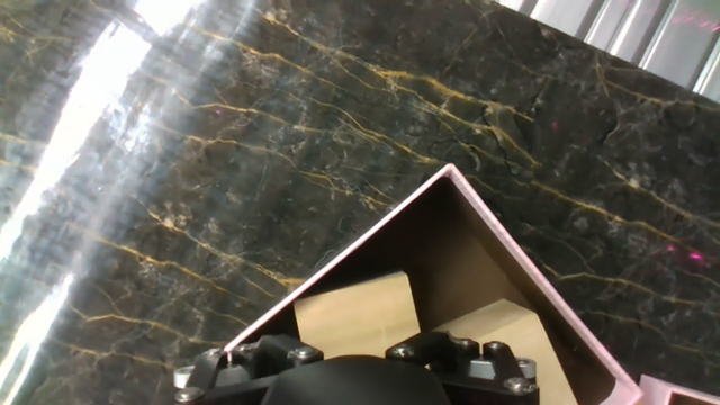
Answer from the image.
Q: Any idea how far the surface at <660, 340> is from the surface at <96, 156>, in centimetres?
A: 37.5 cm or so.
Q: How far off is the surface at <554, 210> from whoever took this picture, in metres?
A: Somewhere near 0.326 m.
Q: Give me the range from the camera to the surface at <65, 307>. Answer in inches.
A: Looks like 12.6 in.
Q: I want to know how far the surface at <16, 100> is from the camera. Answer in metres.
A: Close to 0.327 m.
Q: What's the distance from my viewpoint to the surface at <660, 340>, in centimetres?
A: Its depth is about 32.0 cm.
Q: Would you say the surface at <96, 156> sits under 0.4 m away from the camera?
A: yes
